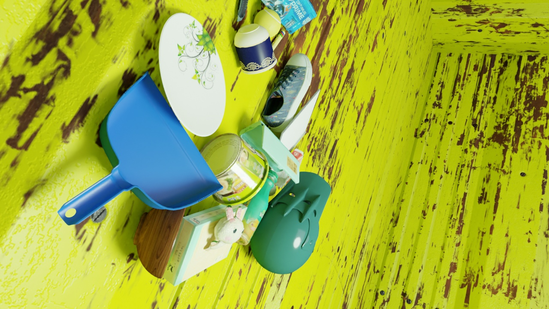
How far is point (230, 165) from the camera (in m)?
0.792
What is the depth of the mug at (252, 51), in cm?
90.2
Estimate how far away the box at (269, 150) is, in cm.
99.0
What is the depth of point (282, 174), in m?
1.159
